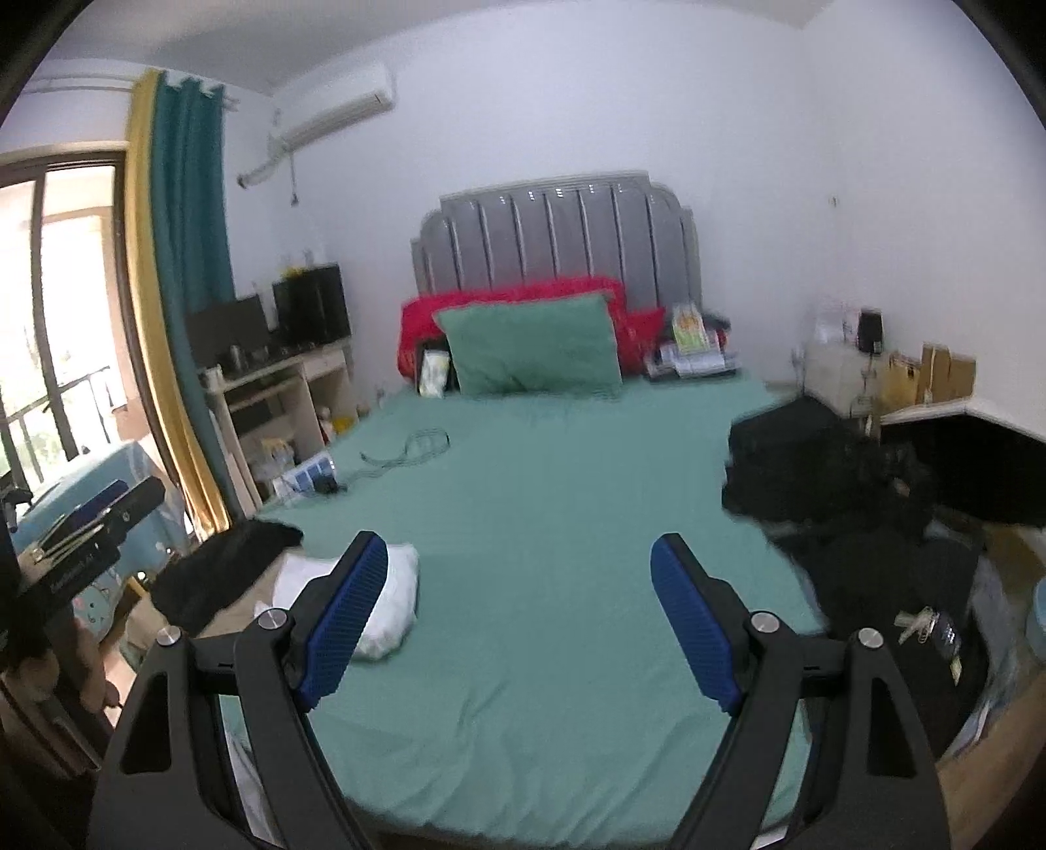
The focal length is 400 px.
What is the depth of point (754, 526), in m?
0.60
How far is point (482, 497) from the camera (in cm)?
83.8
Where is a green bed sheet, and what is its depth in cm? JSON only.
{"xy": [539, 709], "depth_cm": 37.4}
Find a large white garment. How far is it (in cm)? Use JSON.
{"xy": [390, 621], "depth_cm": 47.8}
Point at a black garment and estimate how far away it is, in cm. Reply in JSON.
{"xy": [204, 582], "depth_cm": 47.9}
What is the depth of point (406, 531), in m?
0.75
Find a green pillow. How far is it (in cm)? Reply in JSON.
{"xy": [531, 346], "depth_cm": 136.8}
